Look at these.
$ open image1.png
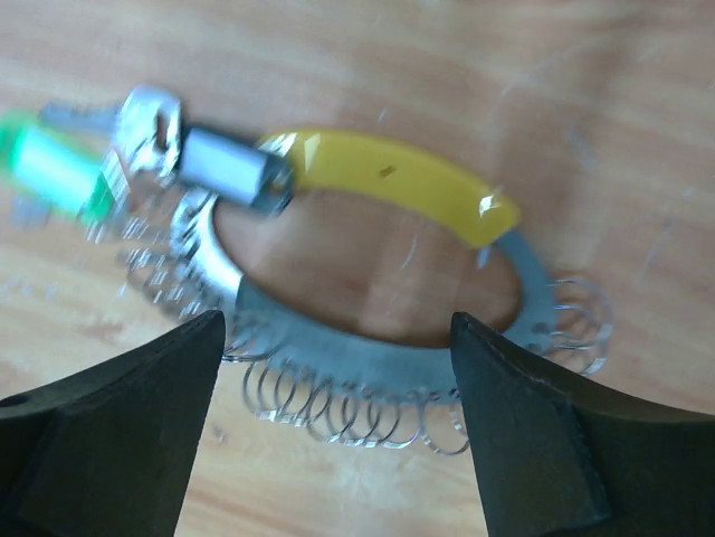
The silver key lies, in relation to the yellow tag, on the left side of it in the image.
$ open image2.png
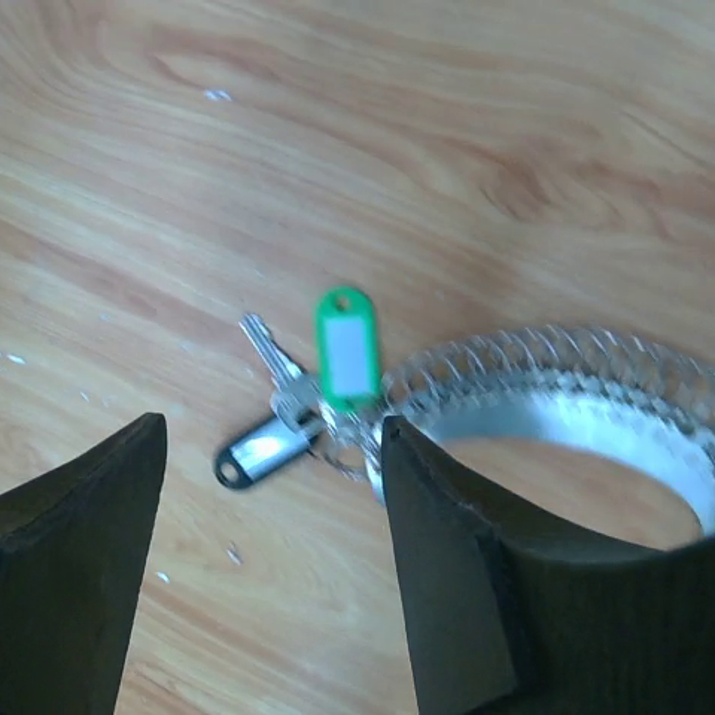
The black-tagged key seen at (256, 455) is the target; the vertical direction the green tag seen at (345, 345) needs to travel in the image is down.
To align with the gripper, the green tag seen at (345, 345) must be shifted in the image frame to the left.
